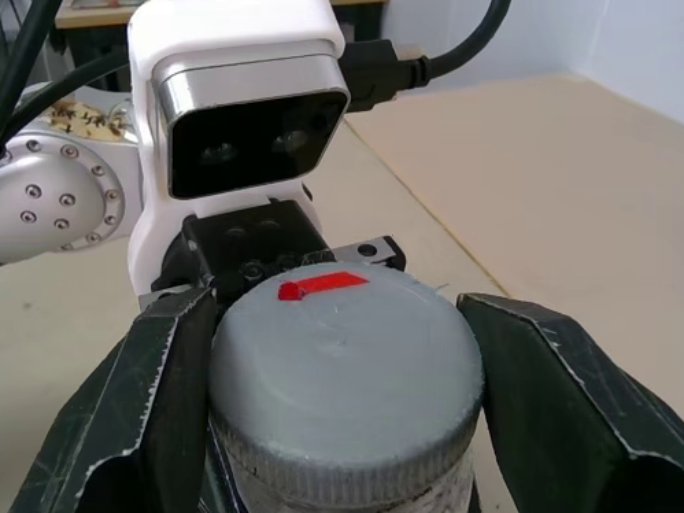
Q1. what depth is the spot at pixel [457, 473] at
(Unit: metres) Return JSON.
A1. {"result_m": 0.090}

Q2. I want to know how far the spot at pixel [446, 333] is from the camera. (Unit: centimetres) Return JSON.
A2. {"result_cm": 9.7}

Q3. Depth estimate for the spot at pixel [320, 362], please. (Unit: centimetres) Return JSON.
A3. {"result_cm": 9.0}

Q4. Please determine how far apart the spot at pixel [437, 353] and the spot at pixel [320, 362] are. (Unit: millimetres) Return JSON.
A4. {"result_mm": 20}

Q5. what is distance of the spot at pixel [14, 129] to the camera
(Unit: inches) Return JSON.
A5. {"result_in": 5.7}

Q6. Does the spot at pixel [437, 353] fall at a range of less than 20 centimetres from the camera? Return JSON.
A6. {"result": true}

